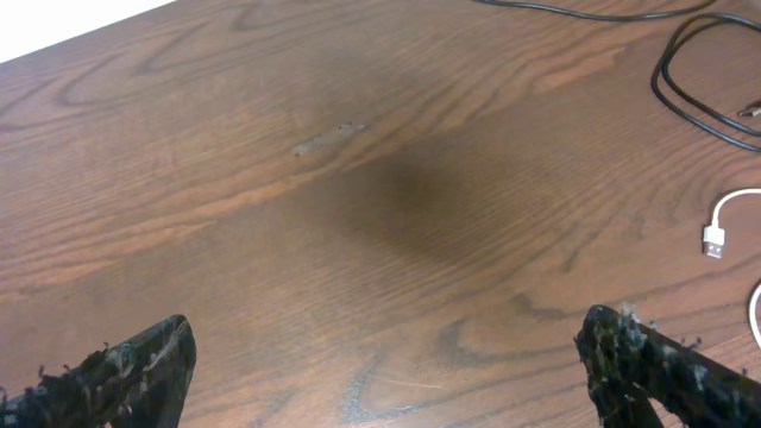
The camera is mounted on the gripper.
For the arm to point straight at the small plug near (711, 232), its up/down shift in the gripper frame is 8 centimeters down.
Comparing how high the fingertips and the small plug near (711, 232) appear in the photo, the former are lower.
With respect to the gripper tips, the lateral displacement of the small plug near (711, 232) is 29 centimeters right.
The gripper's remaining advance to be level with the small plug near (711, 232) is 23 centimeters.
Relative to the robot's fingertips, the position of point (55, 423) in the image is lower.
